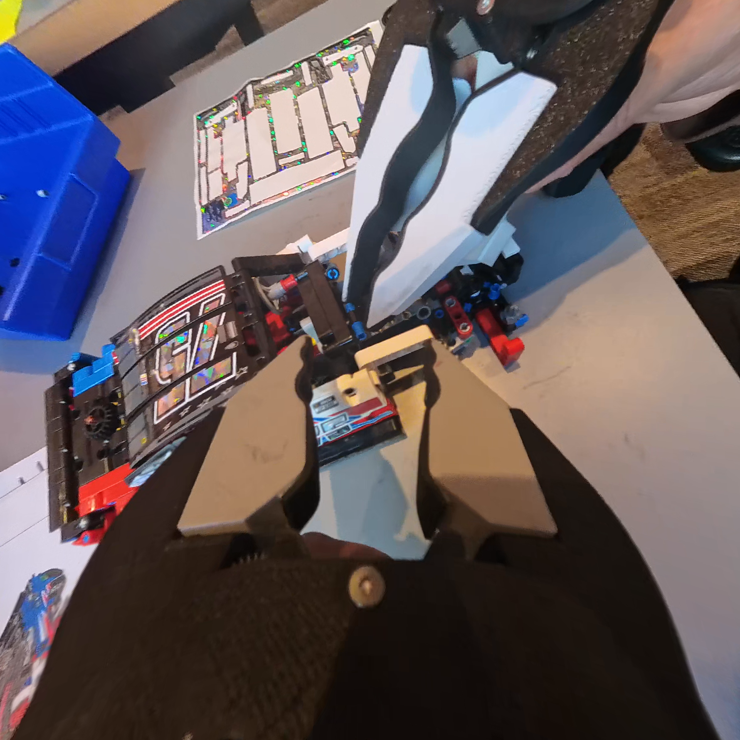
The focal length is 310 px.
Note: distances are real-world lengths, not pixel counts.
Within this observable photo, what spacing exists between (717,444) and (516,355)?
9.5cm

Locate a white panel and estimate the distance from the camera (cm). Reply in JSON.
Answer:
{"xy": [394, 344], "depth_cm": 14.6}

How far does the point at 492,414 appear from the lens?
0.294 feet

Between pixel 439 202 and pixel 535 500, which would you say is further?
pixel 439 202

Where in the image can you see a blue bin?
(48, 200)

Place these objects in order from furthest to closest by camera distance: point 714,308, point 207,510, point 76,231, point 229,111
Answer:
point 229,111 → point 76,231 → point 714,308 → point 207,510

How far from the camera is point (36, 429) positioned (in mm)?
262

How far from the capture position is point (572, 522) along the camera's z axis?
0.063 metres

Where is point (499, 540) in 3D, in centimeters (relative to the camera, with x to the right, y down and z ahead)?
(2.5, 3.3, 6.0)

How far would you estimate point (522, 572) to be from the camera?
55mm

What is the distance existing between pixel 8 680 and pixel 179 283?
0.280m

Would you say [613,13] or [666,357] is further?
[666,357]

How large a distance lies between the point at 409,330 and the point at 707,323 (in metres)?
0.245

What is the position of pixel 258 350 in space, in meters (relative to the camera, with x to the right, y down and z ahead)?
(-0.052, -0.009, 0.144)

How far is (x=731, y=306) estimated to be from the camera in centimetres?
23.2

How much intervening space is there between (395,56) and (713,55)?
0.103 metres

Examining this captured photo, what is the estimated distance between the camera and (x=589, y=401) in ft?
0.525

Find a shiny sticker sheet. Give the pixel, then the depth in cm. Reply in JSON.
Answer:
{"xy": [280, 132], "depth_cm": 27.6}

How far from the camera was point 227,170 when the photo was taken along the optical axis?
28.1 cm

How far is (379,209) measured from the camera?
0.133 metres
